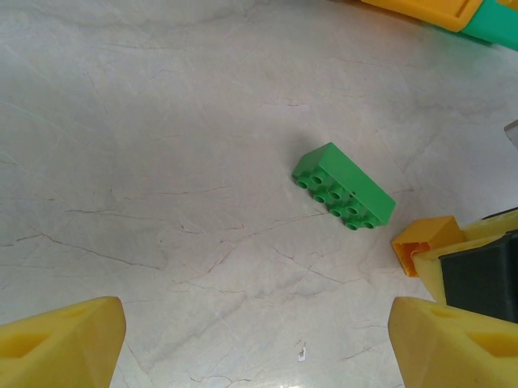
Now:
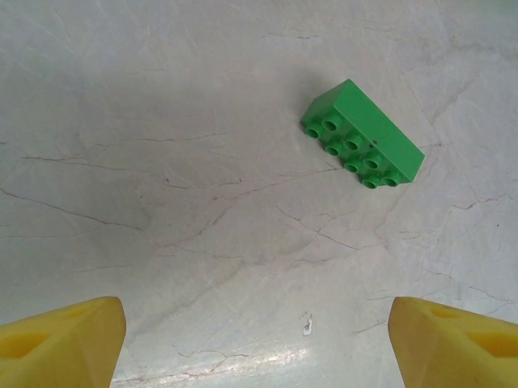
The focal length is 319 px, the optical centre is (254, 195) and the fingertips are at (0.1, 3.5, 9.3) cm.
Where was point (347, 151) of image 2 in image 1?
[331, 200]
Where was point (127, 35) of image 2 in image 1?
[151, 109]
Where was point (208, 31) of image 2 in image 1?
[215, 103]
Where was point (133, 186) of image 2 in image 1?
[154, 232]
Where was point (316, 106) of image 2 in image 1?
[304, 162]
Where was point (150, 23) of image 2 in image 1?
[169, 99]
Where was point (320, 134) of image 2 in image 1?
[308, 186]
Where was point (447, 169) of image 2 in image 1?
[419, 211]
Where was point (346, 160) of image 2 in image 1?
[331, 206]
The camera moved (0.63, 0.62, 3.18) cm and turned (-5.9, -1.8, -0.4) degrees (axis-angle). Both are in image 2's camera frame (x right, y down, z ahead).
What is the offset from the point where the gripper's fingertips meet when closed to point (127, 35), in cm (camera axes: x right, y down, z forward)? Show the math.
Same point in image 1: (151, 109)
Lens distortion: small
Corrected for the turn = (151, 109) rotated by (5.9, 1.8, 0.4) degrees = (159, 73)
Disparity in y = 73 - 35 = 38 px
Pixels from centre = 73 - 195 = -122 px
Depth = (focal length · move down - pixels from centre · move ahead) / disparity = (319 · 0.62 - (-122) · 3.18) / 38 = (197.78 - (-387.96)) / 38 = 585.74 / 38 = 15.4 cm
Right of the camera = (x - centre x) · depth / focal length = (127 - 254) · 15.4 / 319 = -6.1 cm
Down from the camera = (y - centre y) · depth / focal length = (35 - 195) · 15.4 / 319 = -7.7 cm
From the fingertips = (right, down, depth) - fingertips = (-6.1, -7.7, 15.4) - (0.1, 3.5, 9.3) = (-6.2, -11.2, 6.1) cm
If I closed now, would that point be between the fingertips? no
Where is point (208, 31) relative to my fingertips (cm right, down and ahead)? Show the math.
Same point in image 1: (215, 103)
Lens distortion: small
Corrected for the turn = (215, 103) rotated by (5.9, 1.8, 0.4) degrees = (225, 66)
Disparity in y = 66 - 31 = 35 px
Pixels from centre = 66 - 195 = -129 px
Depth = (focal length · move down - pixels from centre · move ahead) / disparity = (319 · 0.62 - (-129) · 3.18) / 35 = (197.78 - (-410.22)) / 35 = 608 / 35 = 17.4 cm
Right of the camera = (x - centre x) · depth / focal length = (208 - 254) · 17.4 / 319 = -2.5 cm
Down from the camera = (y - centre y) · depth / focal length = (31 - 195) · 17.4 / 319 = -8.9 cm
From the fingertips = (right, down, depth) - fingertips = (-2.5, -8.9, 17.4) - (0.1, 3.5, 9.3) = (-2.6, -12.4, 8.1) cm
If I closed now, would that point be between the fingertips? no
